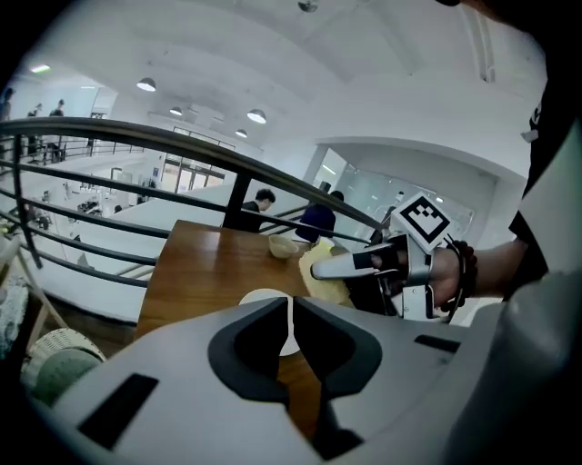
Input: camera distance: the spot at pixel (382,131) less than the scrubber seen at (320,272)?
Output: no
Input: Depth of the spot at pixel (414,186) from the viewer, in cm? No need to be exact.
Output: 264 cm
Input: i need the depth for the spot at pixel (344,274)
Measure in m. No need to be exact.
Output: 0.15 m
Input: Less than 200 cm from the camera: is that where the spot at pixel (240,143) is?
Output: no
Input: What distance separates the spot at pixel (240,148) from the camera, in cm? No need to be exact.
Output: 462 cm
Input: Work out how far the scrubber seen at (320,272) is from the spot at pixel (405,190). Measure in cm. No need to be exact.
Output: 405 cm
